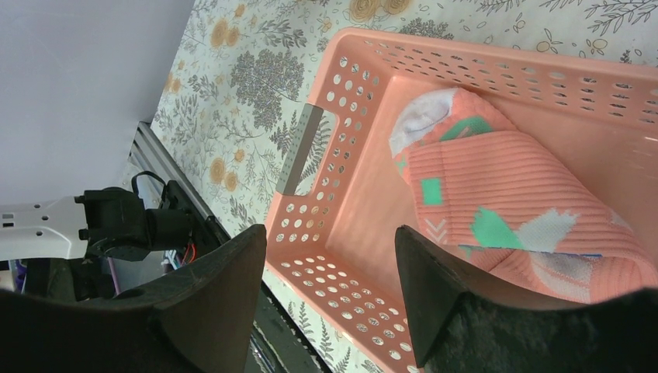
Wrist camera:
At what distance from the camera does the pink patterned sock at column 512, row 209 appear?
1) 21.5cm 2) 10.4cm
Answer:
1
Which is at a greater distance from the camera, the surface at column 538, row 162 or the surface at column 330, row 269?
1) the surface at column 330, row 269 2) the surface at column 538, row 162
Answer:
1
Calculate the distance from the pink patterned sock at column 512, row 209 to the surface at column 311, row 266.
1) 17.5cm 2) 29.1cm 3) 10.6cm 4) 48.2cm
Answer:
1
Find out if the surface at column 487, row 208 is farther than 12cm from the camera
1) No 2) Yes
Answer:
2
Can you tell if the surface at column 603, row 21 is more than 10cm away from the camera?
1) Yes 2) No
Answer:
1
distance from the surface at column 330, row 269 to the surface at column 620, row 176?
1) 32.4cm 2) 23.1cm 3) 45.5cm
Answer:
2
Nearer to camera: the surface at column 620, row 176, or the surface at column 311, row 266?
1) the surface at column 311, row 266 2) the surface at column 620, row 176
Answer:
2
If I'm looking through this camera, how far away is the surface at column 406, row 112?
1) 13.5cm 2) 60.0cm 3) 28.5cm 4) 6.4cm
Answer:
3
